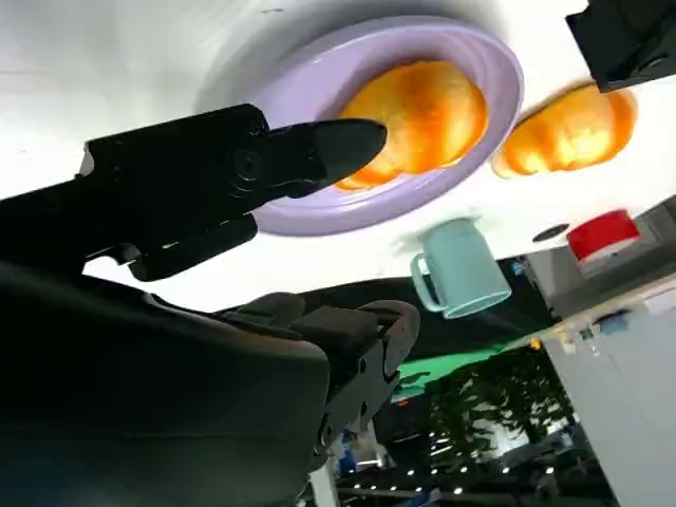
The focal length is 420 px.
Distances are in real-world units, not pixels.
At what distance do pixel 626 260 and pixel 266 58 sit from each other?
201.3 centimetres

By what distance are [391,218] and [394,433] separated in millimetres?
2868

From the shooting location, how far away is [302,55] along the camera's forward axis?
0.591 feet

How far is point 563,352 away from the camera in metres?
2.40

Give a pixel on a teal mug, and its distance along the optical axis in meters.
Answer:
[455,264], 0.447 meters

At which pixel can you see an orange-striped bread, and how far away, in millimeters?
[417, 111], 210 millimeters

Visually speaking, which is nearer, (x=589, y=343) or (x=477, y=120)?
(x=477, y=120)

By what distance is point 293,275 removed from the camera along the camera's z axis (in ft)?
1.57

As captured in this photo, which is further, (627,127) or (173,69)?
(627,127)

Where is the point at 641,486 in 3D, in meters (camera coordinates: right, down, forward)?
(1.593, 1.206, 2.156)

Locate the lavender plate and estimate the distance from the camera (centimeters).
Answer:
(498, 75), 23.3 centimeters

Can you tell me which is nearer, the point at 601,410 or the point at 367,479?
the point at 601,410

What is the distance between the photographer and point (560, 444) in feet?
13.60

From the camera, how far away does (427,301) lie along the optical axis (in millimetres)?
440

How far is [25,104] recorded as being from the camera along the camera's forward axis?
186mm

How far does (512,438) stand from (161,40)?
14.586 ft

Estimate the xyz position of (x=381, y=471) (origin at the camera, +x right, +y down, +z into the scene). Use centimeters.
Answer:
(50.8, 250.9, 481.3)

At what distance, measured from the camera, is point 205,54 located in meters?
0.19

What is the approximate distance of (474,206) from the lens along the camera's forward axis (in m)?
0.44

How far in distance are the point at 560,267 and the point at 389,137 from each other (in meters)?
2.01
